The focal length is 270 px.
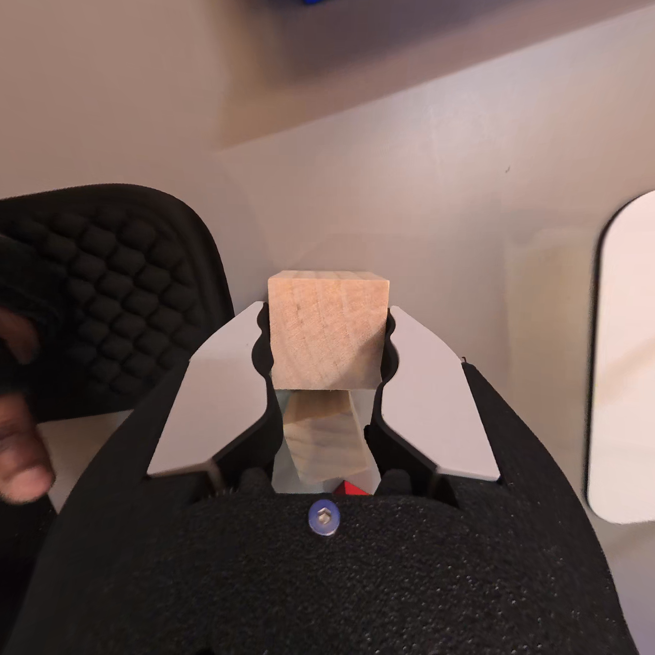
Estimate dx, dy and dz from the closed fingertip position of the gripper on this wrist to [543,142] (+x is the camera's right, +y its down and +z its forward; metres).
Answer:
(0.118, -0.091, 0.006)

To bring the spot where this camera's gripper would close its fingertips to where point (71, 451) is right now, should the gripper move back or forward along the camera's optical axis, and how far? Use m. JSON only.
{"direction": "forward", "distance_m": 0.047}

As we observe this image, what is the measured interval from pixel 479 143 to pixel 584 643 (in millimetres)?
189

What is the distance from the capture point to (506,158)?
0.497 ft

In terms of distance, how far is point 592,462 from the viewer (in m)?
0.190

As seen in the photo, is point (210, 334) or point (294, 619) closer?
point (294, 619)

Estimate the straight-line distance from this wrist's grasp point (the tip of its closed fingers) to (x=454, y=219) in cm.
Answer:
9.1

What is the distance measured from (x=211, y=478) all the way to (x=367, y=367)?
7.6 centimetres

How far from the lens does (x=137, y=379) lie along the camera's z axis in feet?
0.525

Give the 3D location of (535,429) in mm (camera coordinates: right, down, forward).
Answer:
(143, 70, 188)

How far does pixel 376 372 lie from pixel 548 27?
0.633ft

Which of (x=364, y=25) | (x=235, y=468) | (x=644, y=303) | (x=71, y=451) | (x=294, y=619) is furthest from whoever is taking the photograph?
(x=71, y=451)

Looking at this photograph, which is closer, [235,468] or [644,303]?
[235,468]

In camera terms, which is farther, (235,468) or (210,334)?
(210,334)

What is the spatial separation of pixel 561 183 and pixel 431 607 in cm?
20.3

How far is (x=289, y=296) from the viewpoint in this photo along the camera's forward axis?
114 mm

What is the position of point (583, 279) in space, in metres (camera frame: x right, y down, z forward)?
(0.155, -0.029, 0.166)

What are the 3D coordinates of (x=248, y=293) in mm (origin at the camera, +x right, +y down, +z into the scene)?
(-48, -21, 168)

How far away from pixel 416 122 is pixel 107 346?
0.211 m

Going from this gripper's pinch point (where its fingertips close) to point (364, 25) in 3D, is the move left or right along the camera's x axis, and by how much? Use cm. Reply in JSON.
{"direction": "right", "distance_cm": 1.8}

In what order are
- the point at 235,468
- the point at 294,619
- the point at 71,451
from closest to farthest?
the point at 294,619 < the point at 235,468 < the point at 71,451

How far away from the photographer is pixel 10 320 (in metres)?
0.113

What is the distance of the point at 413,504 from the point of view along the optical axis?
5.1 cm

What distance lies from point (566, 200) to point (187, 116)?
215 millimetres

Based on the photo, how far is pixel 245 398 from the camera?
77mm

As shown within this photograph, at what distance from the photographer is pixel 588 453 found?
19.2 cm

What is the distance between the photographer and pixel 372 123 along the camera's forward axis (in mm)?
148
